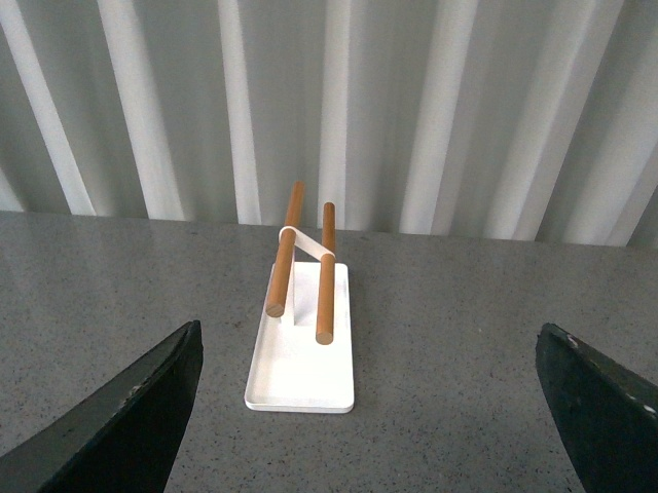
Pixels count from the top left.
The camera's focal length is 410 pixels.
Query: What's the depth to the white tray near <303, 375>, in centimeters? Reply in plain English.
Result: Approximately 43.0cm.
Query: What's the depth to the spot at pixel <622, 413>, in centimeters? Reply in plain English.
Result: Approximately 7.4cm.
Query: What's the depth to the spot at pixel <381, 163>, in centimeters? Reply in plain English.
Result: Approximately 66.9cm.
